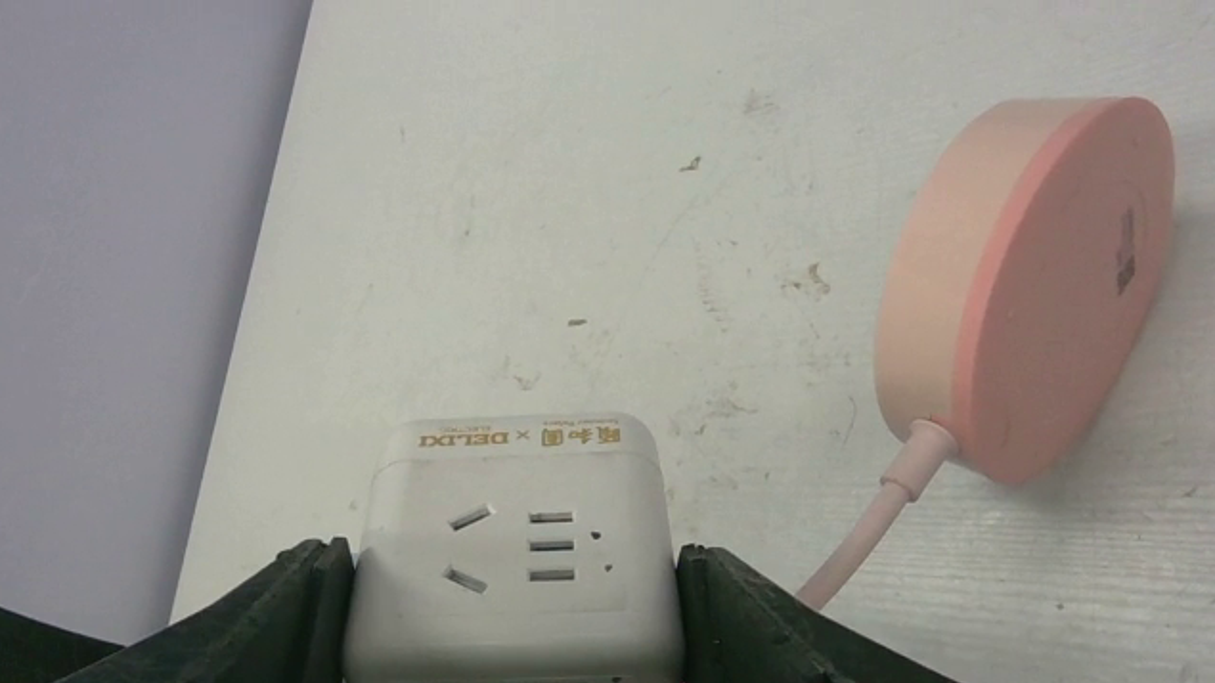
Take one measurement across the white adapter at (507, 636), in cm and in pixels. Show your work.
True span ≈ 5.2 cm
Opposite edges: (345, 636), (682, 636)
Apparent span = 682 − 345 = 337 px
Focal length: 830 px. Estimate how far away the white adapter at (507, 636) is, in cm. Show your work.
Distance = focal length × true span / apparent span = 830 × 5.2 / 337 = 12.8 cm
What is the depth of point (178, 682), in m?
0.083
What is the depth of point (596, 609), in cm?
12.8
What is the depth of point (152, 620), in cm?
68.8
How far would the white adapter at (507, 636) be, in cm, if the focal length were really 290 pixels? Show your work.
Distance = focal length × true span / apparent span = 290 × 5.2 / 337 = 4.5 cm
